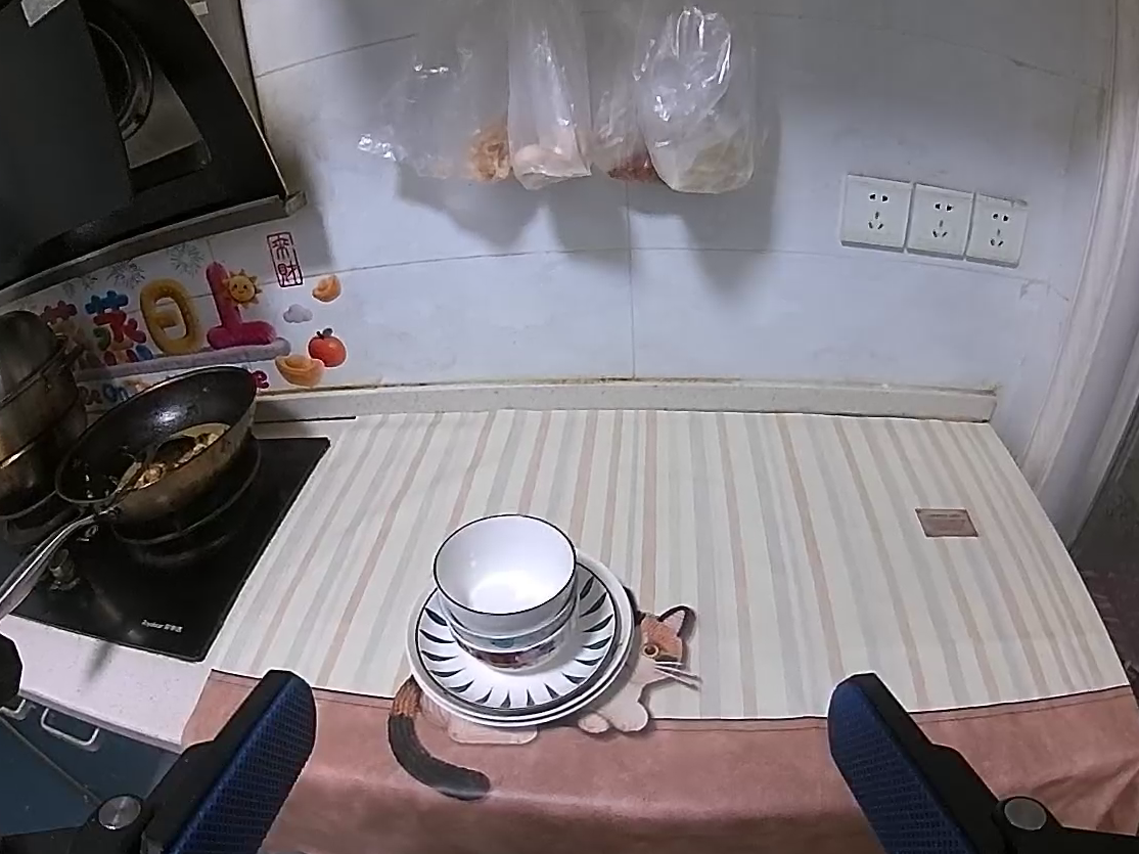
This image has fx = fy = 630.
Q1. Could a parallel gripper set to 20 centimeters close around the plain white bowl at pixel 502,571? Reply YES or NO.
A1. YES

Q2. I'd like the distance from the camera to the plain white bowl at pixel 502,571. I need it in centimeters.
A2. approx. 52.2 centimeters

